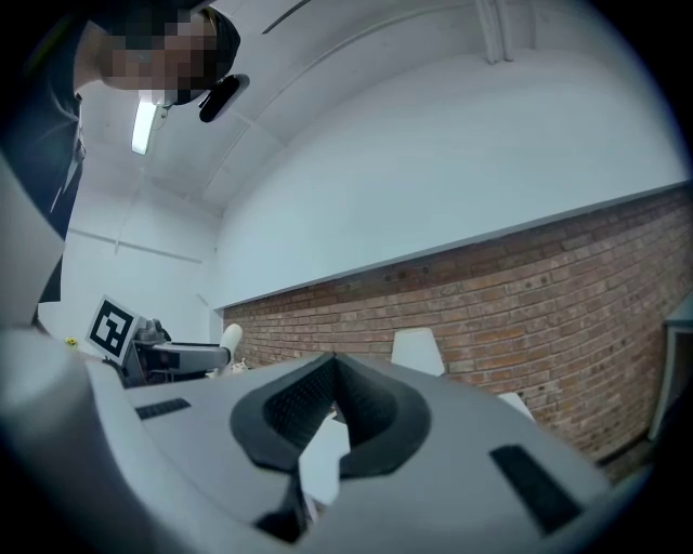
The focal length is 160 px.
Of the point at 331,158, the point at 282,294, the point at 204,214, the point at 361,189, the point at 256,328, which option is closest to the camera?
the point at 361,189

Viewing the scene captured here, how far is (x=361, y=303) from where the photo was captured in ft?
2.911

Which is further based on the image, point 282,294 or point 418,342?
point 282,294

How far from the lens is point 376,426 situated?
68 mm

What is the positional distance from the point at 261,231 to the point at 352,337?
116.5 cm

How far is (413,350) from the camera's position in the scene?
532mm

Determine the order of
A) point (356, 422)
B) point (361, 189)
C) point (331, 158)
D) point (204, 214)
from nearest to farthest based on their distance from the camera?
point (356, 422) → point (361, 189) → point (331, 158) → point (204, 214)

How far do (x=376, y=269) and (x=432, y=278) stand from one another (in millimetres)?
292

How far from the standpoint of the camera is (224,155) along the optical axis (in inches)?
55.46

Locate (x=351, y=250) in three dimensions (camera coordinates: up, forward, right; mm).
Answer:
(128, 811, 34)

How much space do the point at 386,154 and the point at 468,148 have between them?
0.441 meters

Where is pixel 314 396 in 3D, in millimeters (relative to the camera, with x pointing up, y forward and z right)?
(-71, 83, -18)

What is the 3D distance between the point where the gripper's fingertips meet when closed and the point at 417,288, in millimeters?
731

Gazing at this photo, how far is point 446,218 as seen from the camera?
1.952ft

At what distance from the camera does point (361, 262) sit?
2.528 ft

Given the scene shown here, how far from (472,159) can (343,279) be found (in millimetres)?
925

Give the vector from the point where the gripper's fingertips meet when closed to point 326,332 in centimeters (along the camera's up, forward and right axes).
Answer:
(-29.3, 86.2, -10.4)

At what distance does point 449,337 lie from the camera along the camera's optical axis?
62.8 cm

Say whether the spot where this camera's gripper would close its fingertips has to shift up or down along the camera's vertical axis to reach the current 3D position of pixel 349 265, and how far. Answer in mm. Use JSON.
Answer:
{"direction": "up", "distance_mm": 105}

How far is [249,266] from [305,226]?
0.711m

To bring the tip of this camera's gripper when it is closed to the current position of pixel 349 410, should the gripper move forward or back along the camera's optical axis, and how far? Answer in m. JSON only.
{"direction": "back", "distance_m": 0.020}

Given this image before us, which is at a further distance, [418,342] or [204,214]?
[204,214]

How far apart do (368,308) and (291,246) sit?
0.646 metres

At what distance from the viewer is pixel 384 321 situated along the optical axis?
2.621 ft

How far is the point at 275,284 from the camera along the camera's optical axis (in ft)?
3.584

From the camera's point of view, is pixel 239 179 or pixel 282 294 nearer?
pixel 282 294

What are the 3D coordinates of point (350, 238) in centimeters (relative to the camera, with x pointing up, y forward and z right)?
(19.2, 82.5, 2.9)
